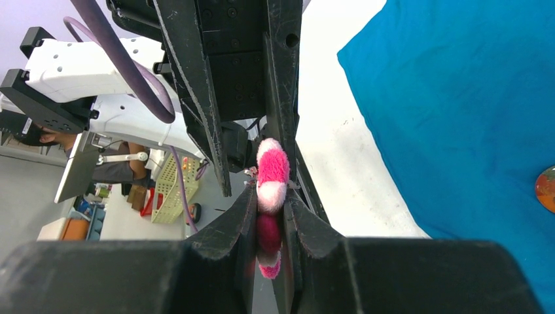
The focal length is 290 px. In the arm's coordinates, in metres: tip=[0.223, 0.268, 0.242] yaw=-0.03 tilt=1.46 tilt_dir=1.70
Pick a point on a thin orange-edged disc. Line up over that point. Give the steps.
Thin orange-edged disc: at (546, 179)
Where the gripper would land: (472, 243)
Error right in the image ≈ 0.071 m
Error up in the image ≈ 0.039 m
Image right, in the arm's axes = (cos(yaw), sin(yaw)) = (cos(-0.03), sin(-0.03)) = (1.000, -0.030)
Image up, in the arm's axes = (-sin(yaw), cos(yaw)) = (0.030, 1.000)
Move = error right × image right + error up × image up = 0.071 × (1.000, -0.030) + 0.039 × (0.030, 1.000) = (0.072, 0.037) m
Goal = tip + move = (0.223, 0.268) + (0.072, 0.037) = (0.295, 0.305) m
Length of the move = √(0.072² + 0.037²) = 0.081 m
Lined up before the move (within 0.02 m)? 0.081 ≥ 0.02, so no
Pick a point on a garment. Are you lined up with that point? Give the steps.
Garment: at (447, 61)
Where the gripper would land: (472, 243)
Error right in the image ≈ 0.039 m, after correcting for the viewing angle (in raw pixels, the point is left of the landing spot)
Error up in the image ≈ 0.206 m
Image right, in the arm's axes = (cos(yaw), sin(yaw)) = (cos(-0.03), sin(-0.03)) = (1.000, -0.030)
Image up, in the arm's axes = (-sin(yaw), cos(yaw)) = (0.030, 1.000)
Move = error right × image right + error up × image up = 0.039 × (1.000, -0.030) + 0.206 × (0.030, 1.000) = (0.045, 0.205) m
Goal = tip + move = (0.223, 0.268) + (0.045, 0.205) = (0.268, 0.473) m
Length of the move = √(0.045² + 0.205²) = 0.210 m
Lined up (within 0.02 m)? 0.210 ≥ 0.02, so no
